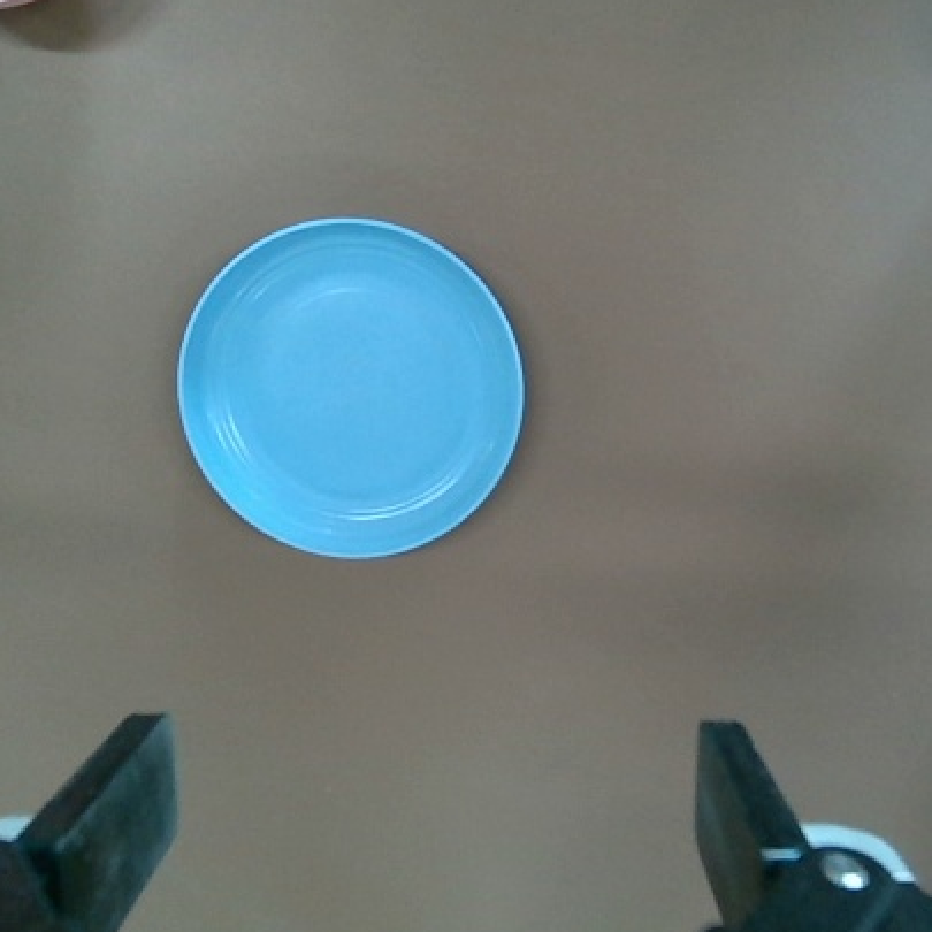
(1) Estimate the distance between the fingertips and the blue plate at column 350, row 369. Roughly is fine. Write numbers in words.
Solution: Three hundred eighty-eight millimetres.
